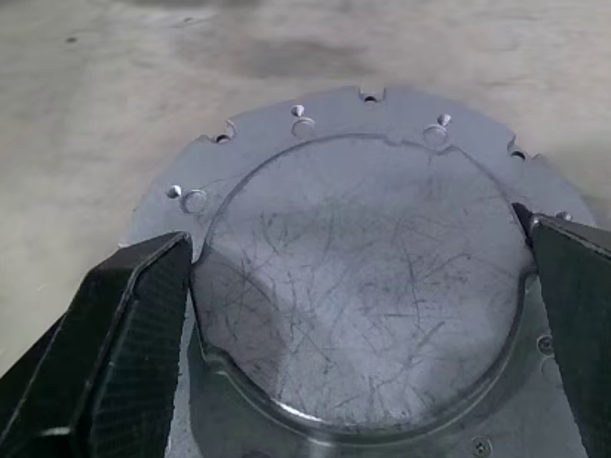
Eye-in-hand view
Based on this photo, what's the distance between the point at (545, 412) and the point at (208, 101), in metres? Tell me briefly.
Just about 0.131 metres.

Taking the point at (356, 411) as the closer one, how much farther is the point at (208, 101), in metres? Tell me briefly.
The point at (208, 101) sits 0.089 metres further back.

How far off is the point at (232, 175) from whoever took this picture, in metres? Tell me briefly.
Roughly 0.118 metres from the viewpoint.

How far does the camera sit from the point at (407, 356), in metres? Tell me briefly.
About 0.097 metres from the camera.

